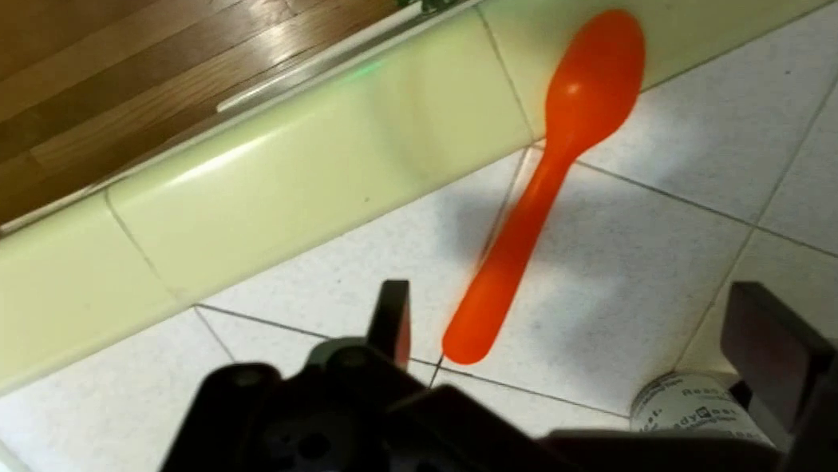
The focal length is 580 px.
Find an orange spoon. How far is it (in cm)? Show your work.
Location: (598, 77)
Opposite edges: (463, 363), (630, 14)
Span in pixels = √((630 − 463)² + (363 − 14)²) = 387 px
True span ≈ 15.5 cm
Depth = focal length × true span ÷ span in pixels = 580 × 15.5 ÷ 387 = 23.2 cm
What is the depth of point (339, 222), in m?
0.228
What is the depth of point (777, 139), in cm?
24.2
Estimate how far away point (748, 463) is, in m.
0.090
